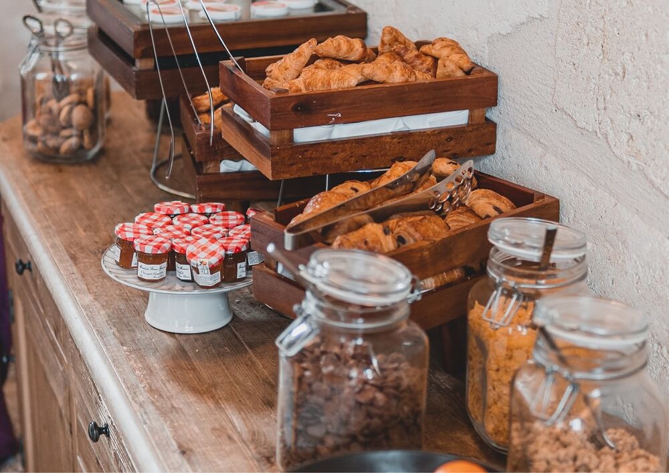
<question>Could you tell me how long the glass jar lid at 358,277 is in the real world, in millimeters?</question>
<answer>99 millimeters end to end.</answer>
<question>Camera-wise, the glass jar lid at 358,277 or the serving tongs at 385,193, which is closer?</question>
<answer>The nearer one is the glass jar lid.</answer>
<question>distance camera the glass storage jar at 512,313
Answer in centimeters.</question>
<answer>Estimated at 119.6 centimeters.</answer>
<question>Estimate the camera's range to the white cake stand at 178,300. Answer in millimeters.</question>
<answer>1459 millimeters from the camera.</answer>
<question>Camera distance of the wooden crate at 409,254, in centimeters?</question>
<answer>I'd estimate 124.6 centimeters.</answer>
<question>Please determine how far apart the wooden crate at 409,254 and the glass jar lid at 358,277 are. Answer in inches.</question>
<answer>The distance is about 5.8 inches.</answer>
